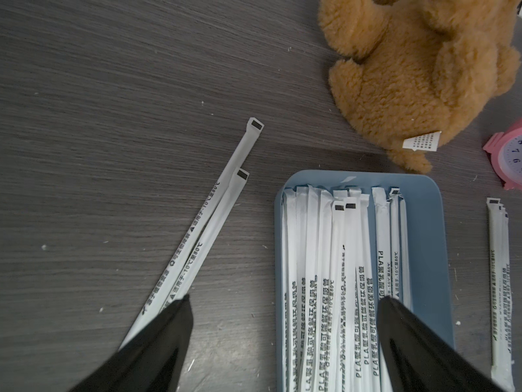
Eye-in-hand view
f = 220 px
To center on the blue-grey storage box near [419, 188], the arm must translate right.
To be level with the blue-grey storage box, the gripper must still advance 15.7cm.
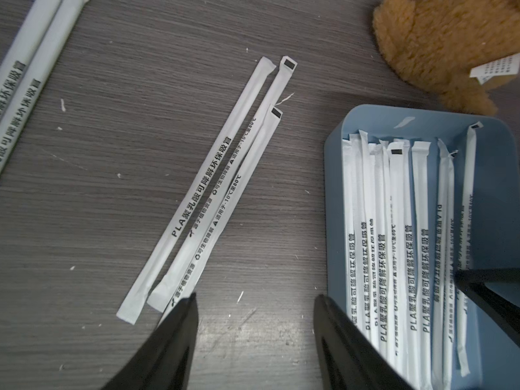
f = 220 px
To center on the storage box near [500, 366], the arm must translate right.
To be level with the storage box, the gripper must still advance 4.7cm.
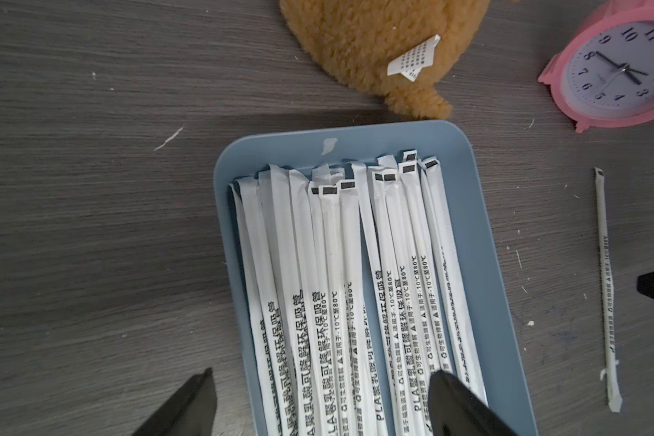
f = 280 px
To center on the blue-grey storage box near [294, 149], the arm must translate left.
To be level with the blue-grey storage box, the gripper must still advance 12.7cm.
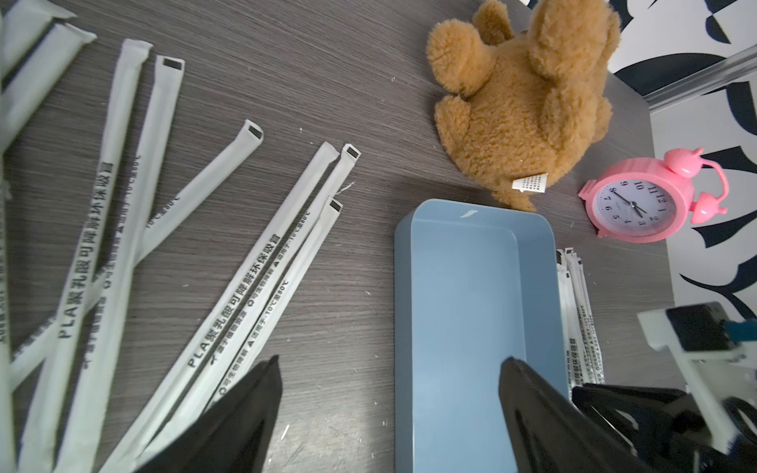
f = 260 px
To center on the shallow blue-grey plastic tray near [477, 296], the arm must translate right.
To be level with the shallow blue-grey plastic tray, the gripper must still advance 15.1cm.
